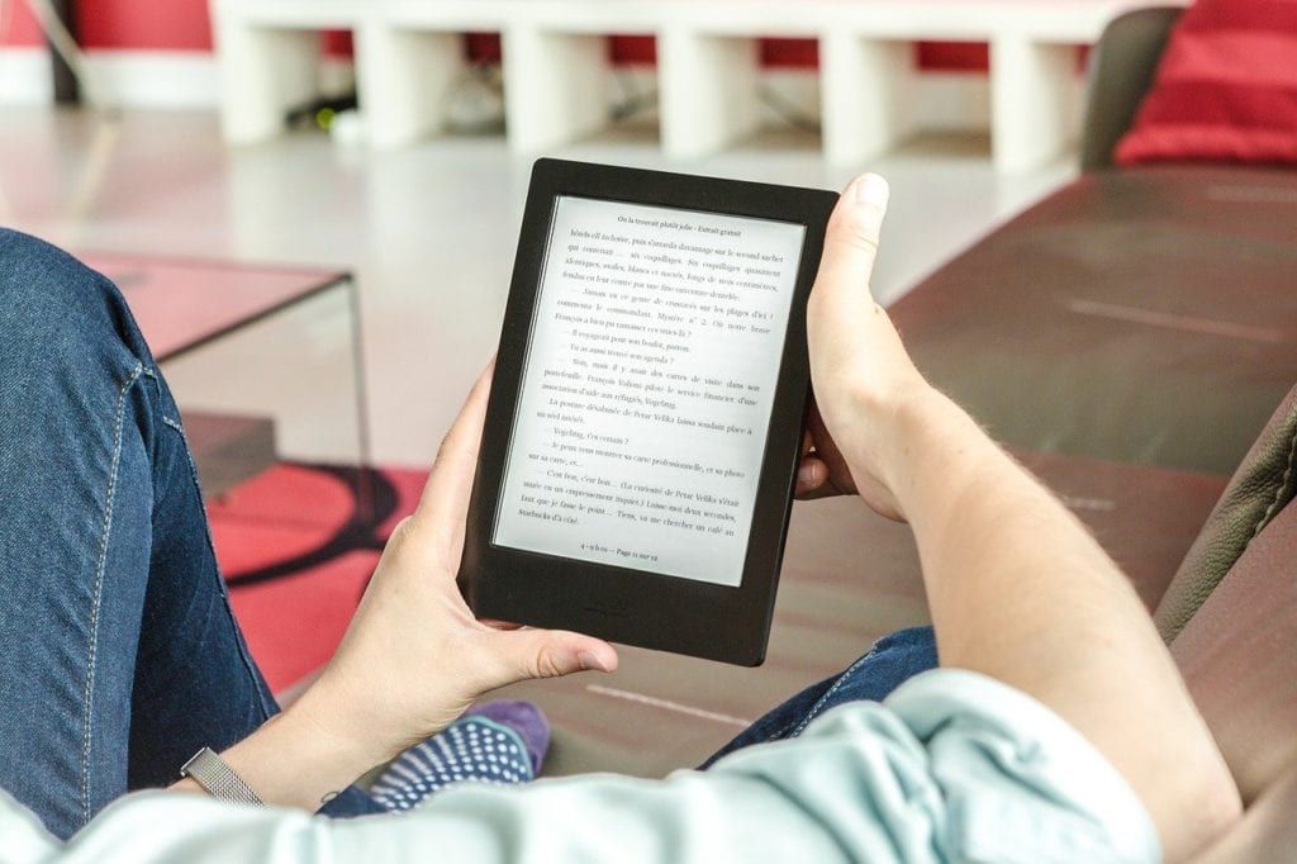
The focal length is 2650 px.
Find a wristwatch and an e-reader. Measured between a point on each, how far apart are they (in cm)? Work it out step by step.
Wristwatch: at (218, 778), depth ~ 99.5 cm
E-reader: at (646, 409), depth ~ 96.3 cm
Gap across the image ~ 21.2 cm
Depth gap = 99.5 - 96.3 = 3.2 cm
Straight-line distance = sqrt(gap across the image**2 + depth gap**2) = sqrt(21.2**2 + 3.2**2) = 21.4 cm
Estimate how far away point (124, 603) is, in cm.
102.3
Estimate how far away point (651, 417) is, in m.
0.963
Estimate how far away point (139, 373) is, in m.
1.042
